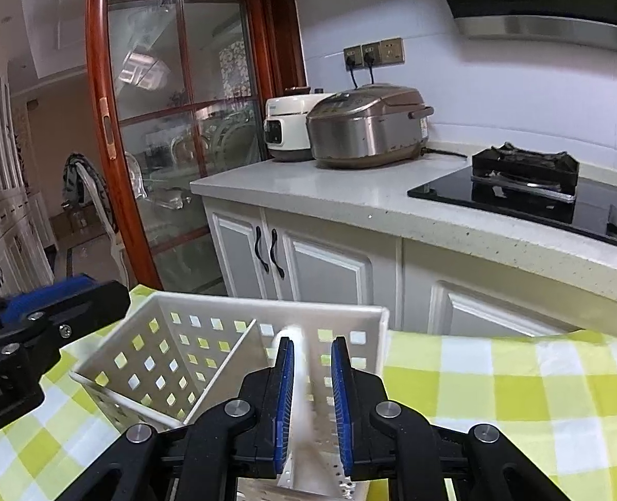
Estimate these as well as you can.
Let me know the depth of the checked cloth at (x=542, y=394). (Unit: centimeters) Just the number. 22.0
Distance of the white basket at (x=186, y=338) from the lens? (Unit: centimeters) Just the number. 19.5
How far is the spot at (x=336, y=230) from me, looking through this camera? (Unit: centimeters) Just the number. 59.5
Depth reading at the spot at (x=324, y=34)? (Unit: centimeters) Just the number. 107.5
